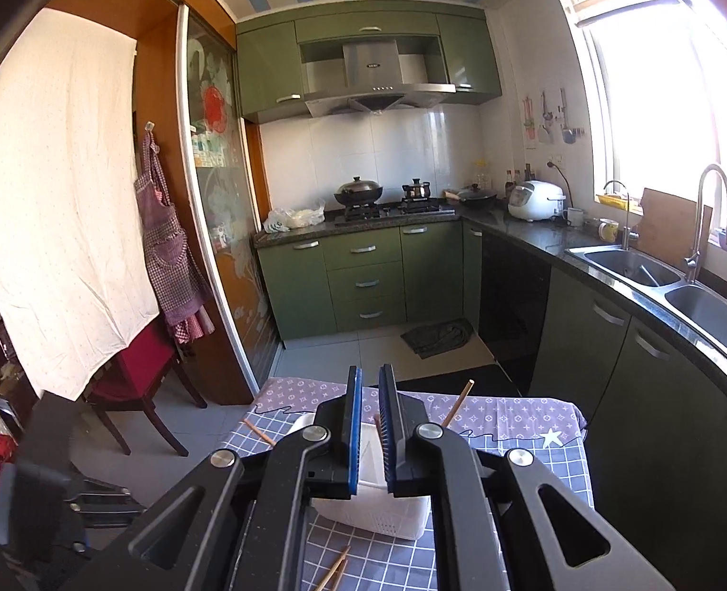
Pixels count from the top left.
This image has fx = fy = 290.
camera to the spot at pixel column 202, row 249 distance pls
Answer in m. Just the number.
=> 1.102
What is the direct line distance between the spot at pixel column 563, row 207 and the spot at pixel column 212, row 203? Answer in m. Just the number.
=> 1.845
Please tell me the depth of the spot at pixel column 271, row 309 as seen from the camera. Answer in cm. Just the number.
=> 195.6
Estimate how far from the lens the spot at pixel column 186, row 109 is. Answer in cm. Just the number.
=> 86.8
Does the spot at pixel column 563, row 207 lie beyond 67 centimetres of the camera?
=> Yes.
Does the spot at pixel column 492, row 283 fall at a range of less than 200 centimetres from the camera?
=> Yes.
